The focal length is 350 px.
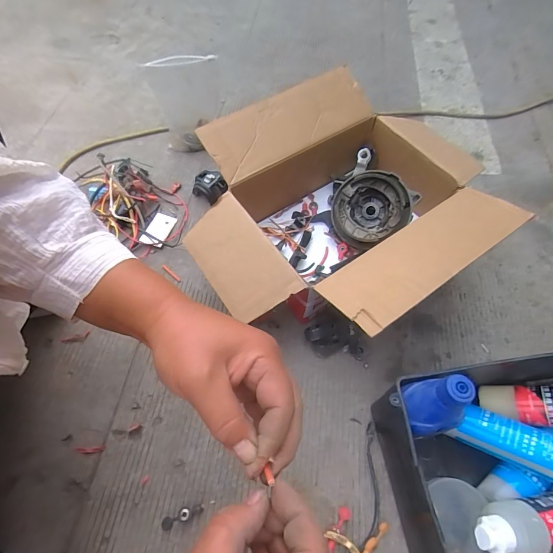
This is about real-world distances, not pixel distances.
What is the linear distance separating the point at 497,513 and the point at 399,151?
53.5cm

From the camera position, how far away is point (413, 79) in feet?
3.151

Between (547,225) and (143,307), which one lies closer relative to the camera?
(143,307)

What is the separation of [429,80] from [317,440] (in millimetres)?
973

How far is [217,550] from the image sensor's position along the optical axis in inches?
6.81

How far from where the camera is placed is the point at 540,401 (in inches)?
16.92

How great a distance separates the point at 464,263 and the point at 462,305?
0.599ft

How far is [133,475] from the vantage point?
444 millimetres

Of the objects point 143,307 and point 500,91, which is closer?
point 143,307

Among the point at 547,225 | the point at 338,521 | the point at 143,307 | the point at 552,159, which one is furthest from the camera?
the point at 552,159

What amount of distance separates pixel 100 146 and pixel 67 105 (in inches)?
8.05

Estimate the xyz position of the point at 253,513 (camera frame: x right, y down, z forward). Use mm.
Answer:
(-13, 130, 190)

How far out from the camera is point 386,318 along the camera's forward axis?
0.388 m

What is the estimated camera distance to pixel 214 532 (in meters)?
0.179

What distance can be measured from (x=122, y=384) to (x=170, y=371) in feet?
1.125

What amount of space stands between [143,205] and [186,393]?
533 mm

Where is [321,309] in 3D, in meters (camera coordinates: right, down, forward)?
(0.072, 0.052, 0.549)

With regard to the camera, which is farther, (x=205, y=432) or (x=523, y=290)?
(x=523, y=290)

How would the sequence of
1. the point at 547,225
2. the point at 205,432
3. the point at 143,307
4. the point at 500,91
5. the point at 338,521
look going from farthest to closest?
the point at 500,91
the point at 547,225
the point at 205,432
the point at 338,521
the point at 143,307

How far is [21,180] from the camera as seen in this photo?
0.260 m

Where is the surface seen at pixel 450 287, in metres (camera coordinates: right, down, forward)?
(0.300, 0.019, 0.596)

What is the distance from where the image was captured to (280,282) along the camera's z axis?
45.1 centimetres

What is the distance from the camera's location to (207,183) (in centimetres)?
66.0
